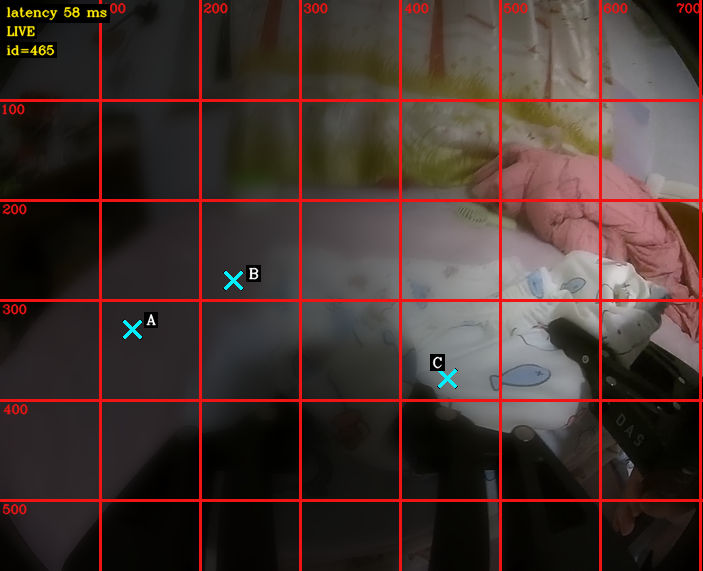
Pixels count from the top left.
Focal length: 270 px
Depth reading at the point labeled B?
30.7cm or so.
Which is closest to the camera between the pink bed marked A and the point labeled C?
The point labeled C is in front.
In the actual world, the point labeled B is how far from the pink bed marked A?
Around 13.9cm, point to point.
